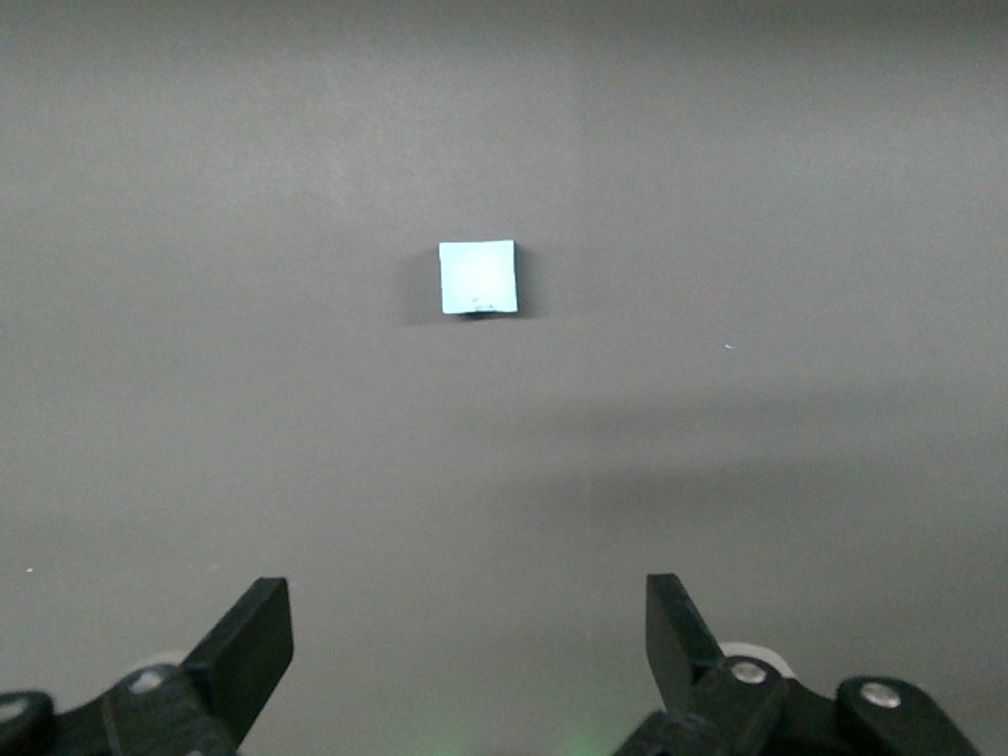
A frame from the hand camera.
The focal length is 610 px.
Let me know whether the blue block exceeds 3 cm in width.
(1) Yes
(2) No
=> 1
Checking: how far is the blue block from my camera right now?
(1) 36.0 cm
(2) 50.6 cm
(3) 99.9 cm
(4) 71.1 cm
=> 2
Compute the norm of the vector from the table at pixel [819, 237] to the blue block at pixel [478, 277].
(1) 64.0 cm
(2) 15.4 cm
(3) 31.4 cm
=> 3
